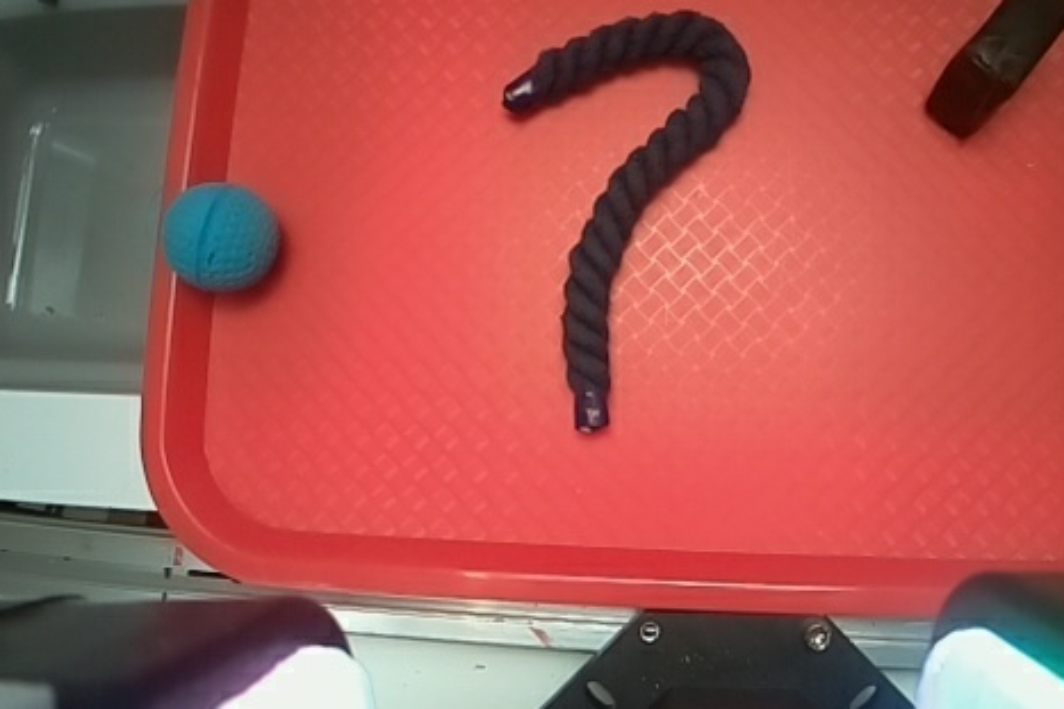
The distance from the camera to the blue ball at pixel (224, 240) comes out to 26.9 centimetres.
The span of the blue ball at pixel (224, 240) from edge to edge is 4.0 centimetres.
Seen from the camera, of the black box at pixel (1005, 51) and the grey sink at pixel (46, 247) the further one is the grey sink.
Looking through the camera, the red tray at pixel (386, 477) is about 28.7 centimetres away.
